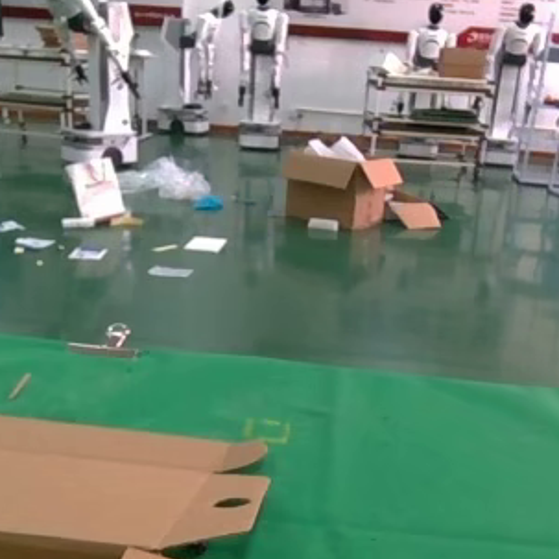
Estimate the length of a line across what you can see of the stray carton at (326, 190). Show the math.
Actual size ≈ 56.8 cm
Edges: (289, 187), (386, 196)
Apparent size = √((386 − 289)² + (196 − 187)²) = 97 px
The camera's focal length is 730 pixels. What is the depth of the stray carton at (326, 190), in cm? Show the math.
Depth = focal length × actual size ÷ apparent size = 730 × 56.8 ÷ 97 = 427.5 cm
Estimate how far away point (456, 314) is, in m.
3.155
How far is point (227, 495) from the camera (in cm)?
49.1
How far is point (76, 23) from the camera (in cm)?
487.3
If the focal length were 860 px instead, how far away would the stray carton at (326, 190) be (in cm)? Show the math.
Depth = focal length × actual size ÷ apparent size = 860 × 56.8 ÷ 97 = 503.6 cm
